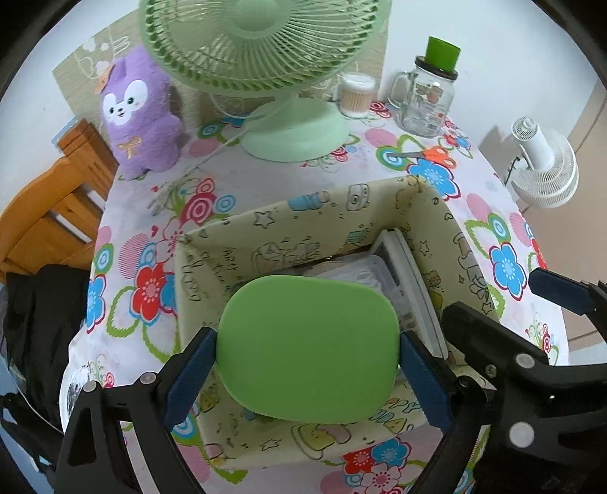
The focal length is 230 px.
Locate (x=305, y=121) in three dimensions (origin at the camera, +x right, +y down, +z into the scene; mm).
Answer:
(-1, -221, 311)

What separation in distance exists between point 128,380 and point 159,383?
0.219 metres

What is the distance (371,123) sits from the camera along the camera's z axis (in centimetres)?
34.7

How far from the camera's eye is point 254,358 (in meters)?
0.104

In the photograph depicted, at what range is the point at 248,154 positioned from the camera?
1.038 ft

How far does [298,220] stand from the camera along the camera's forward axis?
0.160 m

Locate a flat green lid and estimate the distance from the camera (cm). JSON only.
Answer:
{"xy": [307, 350], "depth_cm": 10.5}

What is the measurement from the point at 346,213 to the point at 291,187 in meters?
0.143

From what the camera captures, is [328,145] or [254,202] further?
[328,145]

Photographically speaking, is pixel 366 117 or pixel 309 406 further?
pixel 366 117

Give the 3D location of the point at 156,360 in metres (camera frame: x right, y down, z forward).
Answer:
(-0.164, 0.104, 0.202)

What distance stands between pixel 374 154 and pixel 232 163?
212mm

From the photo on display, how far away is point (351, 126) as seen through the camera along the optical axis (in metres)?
0.342

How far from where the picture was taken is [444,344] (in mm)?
158

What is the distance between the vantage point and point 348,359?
103mm

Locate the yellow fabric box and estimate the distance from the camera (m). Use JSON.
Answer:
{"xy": [323, 224], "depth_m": 0.172}

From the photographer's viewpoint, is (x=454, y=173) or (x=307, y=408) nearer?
(x=307, y=408)

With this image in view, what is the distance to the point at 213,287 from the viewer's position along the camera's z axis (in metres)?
0.172

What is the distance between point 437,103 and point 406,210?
259 mm
